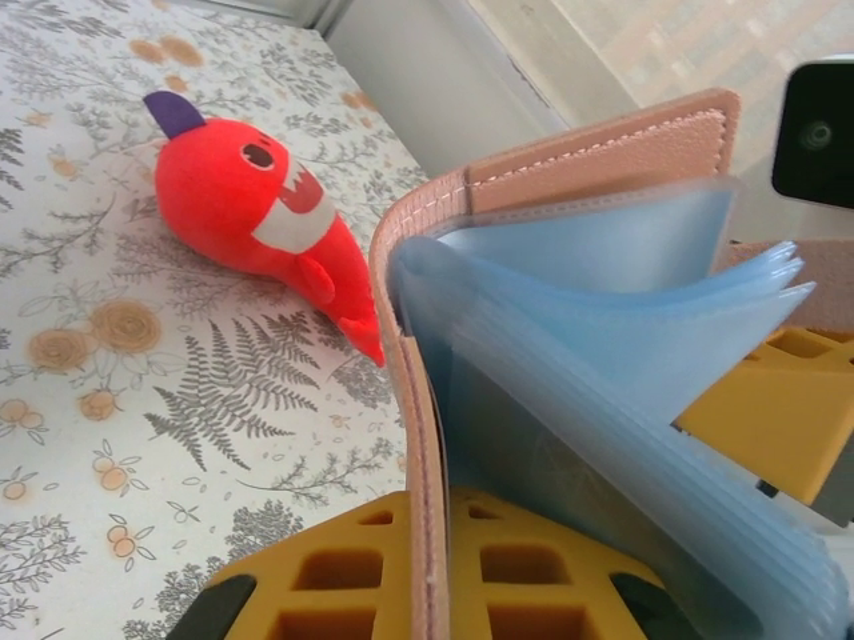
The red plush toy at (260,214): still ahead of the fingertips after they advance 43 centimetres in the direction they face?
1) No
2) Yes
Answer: 1
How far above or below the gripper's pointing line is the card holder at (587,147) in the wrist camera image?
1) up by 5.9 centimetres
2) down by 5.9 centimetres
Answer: 1
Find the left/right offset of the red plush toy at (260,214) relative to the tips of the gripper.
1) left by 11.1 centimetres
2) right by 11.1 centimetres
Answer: 1
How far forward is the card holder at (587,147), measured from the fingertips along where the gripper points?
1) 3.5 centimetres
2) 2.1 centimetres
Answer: 1
